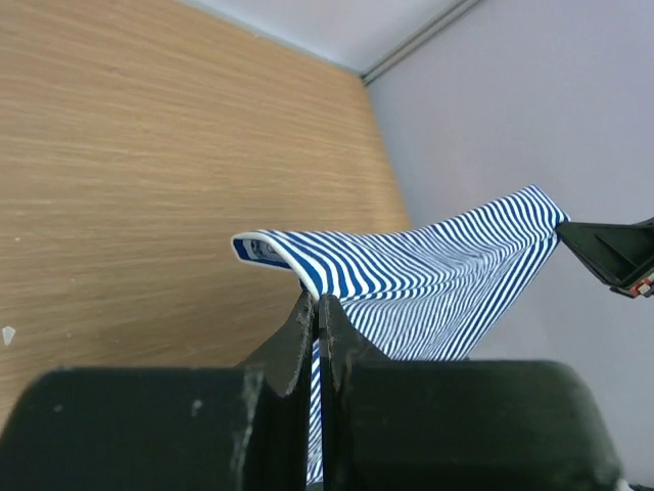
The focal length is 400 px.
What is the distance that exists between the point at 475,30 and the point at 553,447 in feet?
3.279

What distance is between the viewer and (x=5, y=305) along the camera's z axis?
1.162 feet

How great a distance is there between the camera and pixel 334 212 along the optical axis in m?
0.738

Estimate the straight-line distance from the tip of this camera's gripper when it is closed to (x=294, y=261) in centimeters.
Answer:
2.7

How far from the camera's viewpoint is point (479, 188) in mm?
867

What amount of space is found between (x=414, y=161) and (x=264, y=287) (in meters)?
0.560

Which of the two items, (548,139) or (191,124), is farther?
(548,139)

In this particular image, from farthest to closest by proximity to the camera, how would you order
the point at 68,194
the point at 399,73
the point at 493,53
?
the point at 399,73
the point at 493,53
the point at 68,194

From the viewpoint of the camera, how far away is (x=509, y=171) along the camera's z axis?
2.708 ft

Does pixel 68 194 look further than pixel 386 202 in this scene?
No

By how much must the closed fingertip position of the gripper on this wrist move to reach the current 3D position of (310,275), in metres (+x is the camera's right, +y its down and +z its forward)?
(-0.004, -0.007, 0.020)

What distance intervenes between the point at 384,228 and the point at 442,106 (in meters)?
0.323

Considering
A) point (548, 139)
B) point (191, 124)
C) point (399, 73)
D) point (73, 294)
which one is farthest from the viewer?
point (399, 73)

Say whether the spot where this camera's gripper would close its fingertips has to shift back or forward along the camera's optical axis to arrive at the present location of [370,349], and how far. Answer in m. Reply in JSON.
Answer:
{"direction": "back", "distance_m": 0.061}

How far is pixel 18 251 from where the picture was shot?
1.227 feet

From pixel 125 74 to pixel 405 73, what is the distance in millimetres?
673

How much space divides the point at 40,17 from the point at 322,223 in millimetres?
463

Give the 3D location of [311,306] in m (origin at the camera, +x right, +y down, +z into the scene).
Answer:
(-0.005, 0.018, 0.125)

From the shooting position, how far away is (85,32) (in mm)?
494

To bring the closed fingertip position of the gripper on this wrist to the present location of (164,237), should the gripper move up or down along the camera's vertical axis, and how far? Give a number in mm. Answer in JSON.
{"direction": "up", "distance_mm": 30}

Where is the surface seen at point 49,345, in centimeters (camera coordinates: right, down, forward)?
(-25.8, 9.0, 36.8)

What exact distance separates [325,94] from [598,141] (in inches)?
20.76

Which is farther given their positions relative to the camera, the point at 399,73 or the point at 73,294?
the point at 399,73

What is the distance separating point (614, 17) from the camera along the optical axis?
694 millimetres

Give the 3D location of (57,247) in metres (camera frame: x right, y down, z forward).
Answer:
(-0.271, -0.001, 0.398)

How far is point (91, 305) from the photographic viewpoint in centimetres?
40.4

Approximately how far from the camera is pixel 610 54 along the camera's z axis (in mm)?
700
